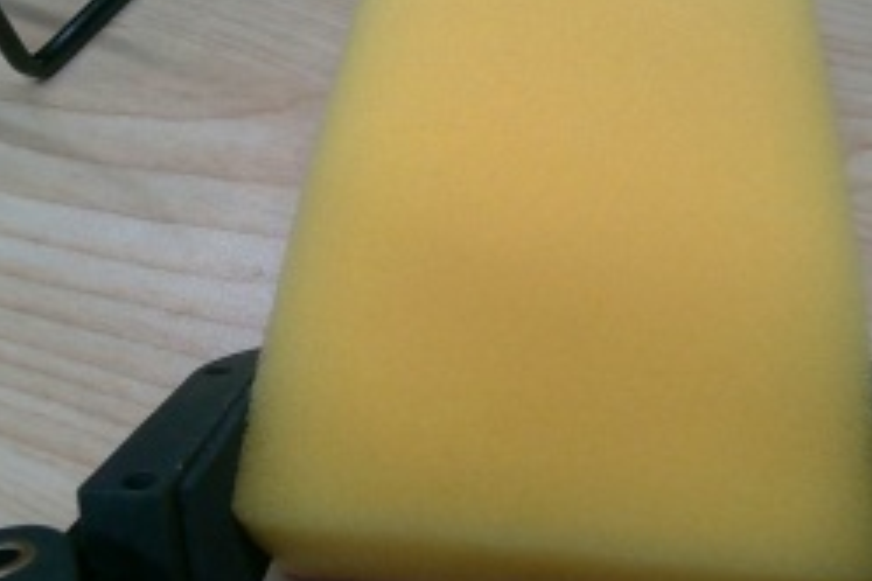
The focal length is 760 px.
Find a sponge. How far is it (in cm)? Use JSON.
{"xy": [565, 425], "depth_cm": 7.5}
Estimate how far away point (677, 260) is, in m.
0.083
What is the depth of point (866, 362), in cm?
8.2
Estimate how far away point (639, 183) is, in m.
0.087
